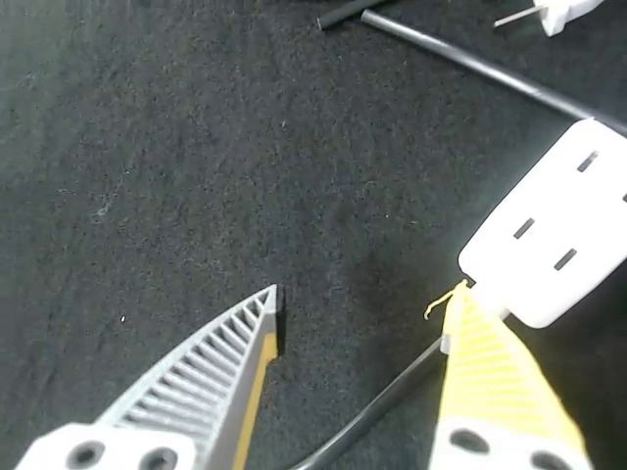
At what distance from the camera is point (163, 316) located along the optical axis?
181mm

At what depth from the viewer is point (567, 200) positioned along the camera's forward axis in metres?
0.108

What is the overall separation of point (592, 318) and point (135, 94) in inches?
7.92

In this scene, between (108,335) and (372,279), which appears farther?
(108,335)

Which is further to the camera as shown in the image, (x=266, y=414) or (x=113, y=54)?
(x=113, y=54)

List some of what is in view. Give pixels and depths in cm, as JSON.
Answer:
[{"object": "outlet block", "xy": [554, 235], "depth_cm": 10.9}]

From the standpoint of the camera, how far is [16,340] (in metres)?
0.212

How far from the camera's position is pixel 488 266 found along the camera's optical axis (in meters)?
0.117

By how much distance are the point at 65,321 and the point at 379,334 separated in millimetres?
144

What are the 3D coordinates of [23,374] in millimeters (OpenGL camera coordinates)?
(-130, -66, -206)

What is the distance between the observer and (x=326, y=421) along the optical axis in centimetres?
14.8

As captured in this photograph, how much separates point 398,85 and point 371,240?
0.056 m

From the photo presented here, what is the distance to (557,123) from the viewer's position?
137 mm

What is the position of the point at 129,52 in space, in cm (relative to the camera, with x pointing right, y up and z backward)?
(-8.4, 8.6, -21.6)

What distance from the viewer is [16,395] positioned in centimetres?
20.5

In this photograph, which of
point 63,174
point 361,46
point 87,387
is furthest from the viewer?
point 63,174

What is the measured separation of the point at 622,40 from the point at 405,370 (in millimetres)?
121

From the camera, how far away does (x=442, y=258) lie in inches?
5.62
